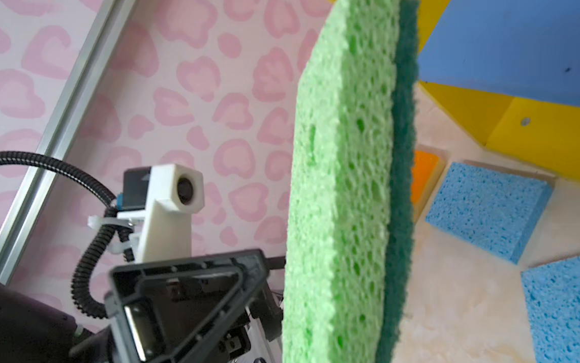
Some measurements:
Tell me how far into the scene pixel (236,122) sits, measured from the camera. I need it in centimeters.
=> Maybe 63.0 centimeters.
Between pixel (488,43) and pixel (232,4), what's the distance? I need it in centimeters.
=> Somewhere around 44.8 centimeters.
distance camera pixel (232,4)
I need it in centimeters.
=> It's about 58.8 centimeters away.
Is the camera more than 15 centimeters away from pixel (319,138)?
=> Nope
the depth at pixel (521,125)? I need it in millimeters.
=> Pixel (521,125) sits about 328 millimeters away.
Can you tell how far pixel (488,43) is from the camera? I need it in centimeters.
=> It's 23.5 centimeters away.
